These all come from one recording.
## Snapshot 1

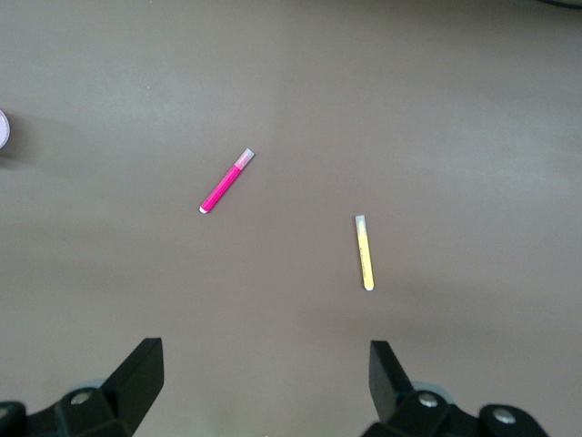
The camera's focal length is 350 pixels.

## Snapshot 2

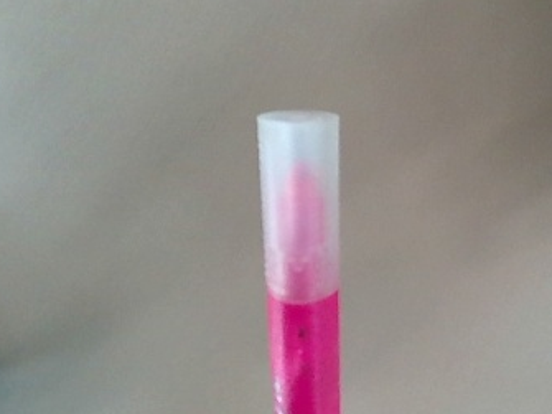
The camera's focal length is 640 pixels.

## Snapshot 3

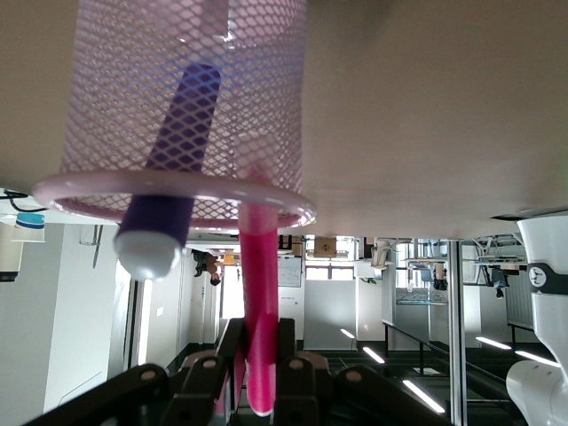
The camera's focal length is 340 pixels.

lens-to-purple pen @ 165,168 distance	9.5 cm
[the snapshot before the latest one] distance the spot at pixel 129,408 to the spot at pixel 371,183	25.4 cm
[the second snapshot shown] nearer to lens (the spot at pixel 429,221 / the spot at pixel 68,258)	the spot at pixel 429,221
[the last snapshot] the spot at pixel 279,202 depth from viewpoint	10.6 cm
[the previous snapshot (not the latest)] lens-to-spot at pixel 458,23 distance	19.7 cm
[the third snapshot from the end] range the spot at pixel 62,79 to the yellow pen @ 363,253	58.3 cm
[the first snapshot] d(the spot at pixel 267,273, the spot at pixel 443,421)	53.3 cm
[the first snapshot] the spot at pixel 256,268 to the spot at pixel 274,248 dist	4.9 cm
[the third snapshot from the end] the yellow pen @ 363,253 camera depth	60.8 cm
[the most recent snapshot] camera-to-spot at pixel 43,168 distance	40.4 cm
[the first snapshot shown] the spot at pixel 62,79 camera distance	57.7 cm
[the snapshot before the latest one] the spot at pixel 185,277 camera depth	31.0 cm
